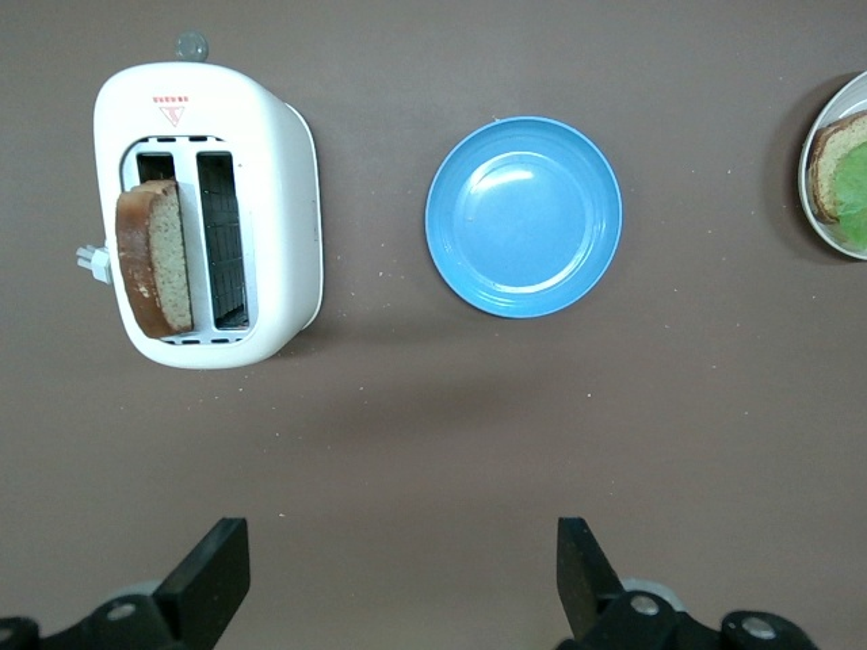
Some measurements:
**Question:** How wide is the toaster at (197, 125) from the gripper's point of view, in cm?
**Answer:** About 18.0 cm.

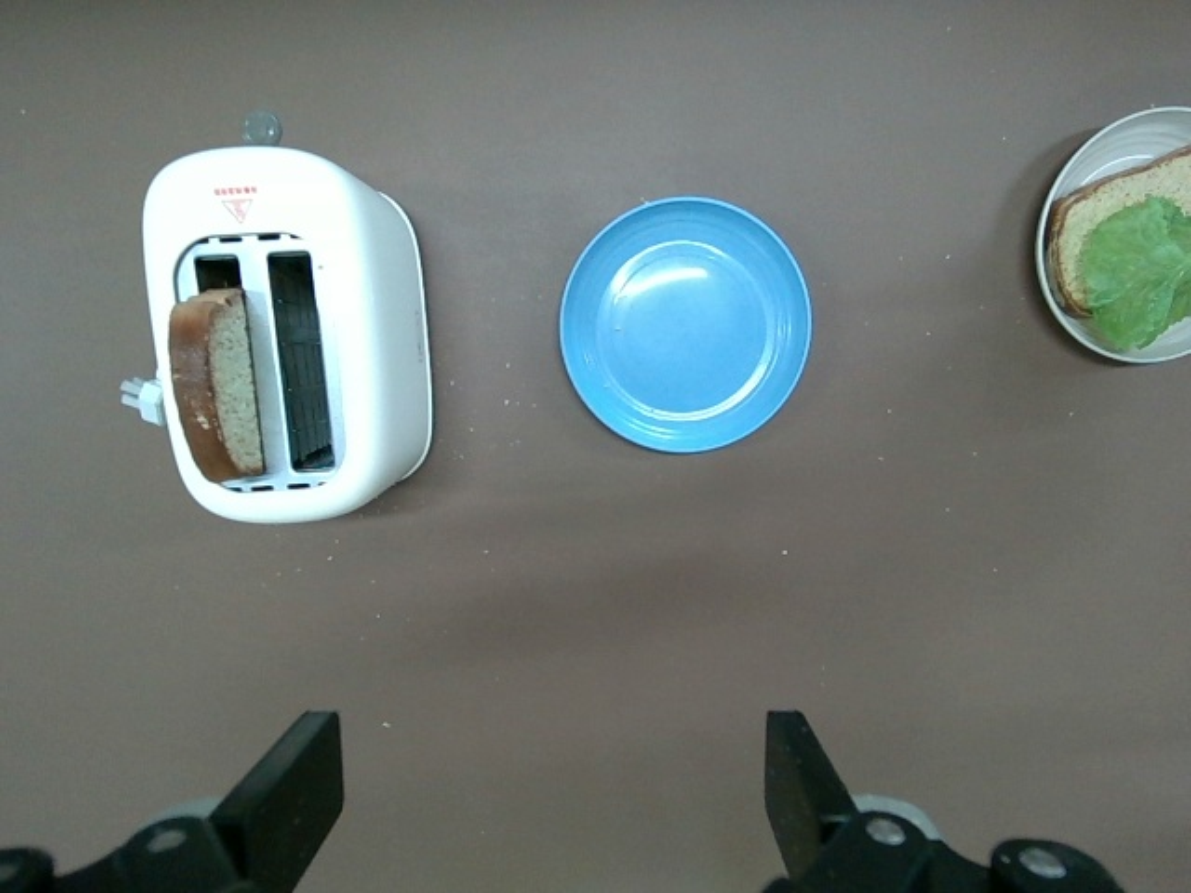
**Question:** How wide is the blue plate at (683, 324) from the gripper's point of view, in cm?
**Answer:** About 19.7 cm.

